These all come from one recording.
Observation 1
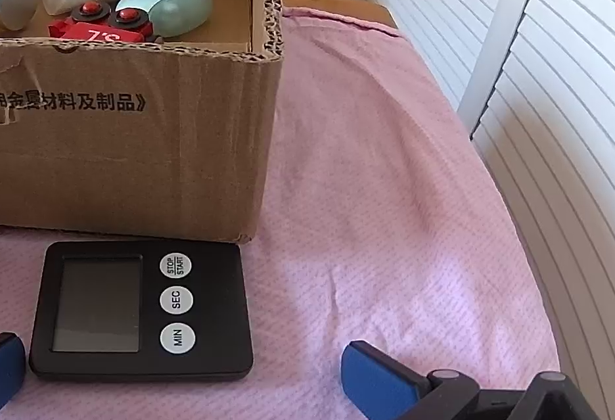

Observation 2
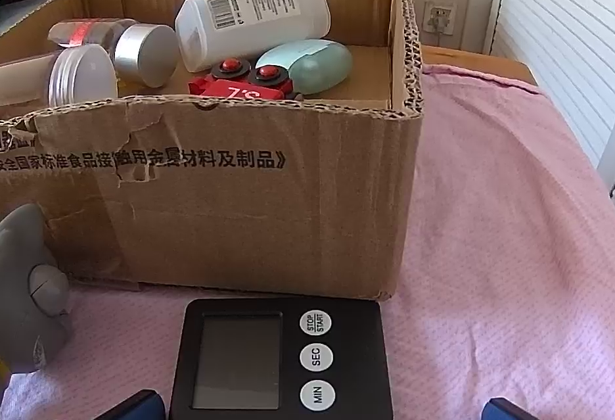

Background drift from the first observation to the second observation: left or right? right
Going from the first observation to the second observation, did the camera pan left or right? left
